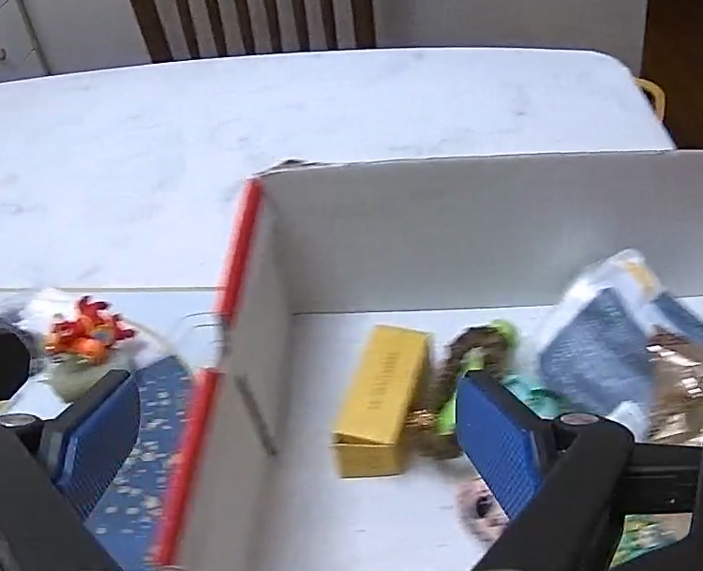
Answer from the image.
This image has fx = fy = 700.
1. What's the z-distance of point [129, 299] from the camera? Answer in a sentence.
The distance from the camera to point [129, 299] is 17.8 inches.
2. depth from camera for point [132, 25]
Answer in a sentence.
Relative to the camera, point [132, 25] sits at a depth of 51.7 inches.
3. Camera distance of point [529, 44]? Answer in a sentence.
In this image, the depth of point [529, 44] is roughly 52.3 inches.
